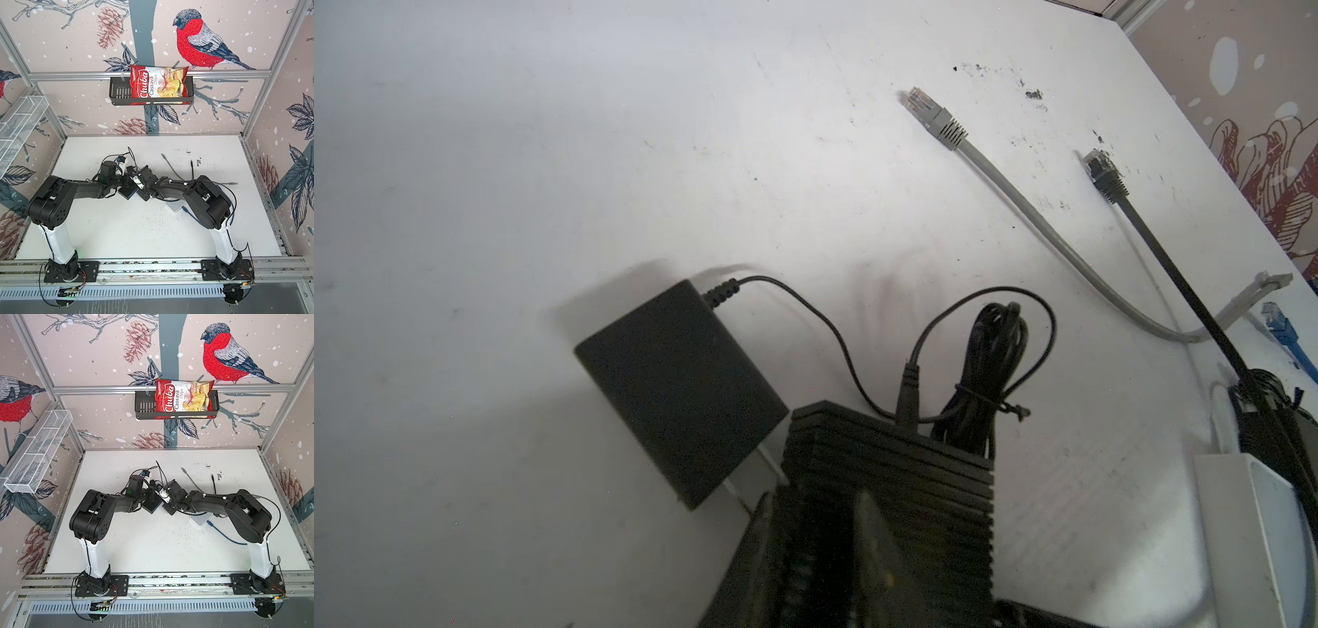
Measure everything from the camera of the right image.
**gripper axis vs the black power adapter @ (679, 386): inside 3 cm?
a: Yes
b: No**
b

**the move, not forward, that aims the claw at the switch @ (890, 490)?
a: 2.1 cm to the right and 0.5 cm up
b: 2.1 cm to the left and 0.5 cm up**
a

**How much more forward travel do the fingers need to be level with the black power adapter @ (679, 386) (cm)?**
0.9 cm.

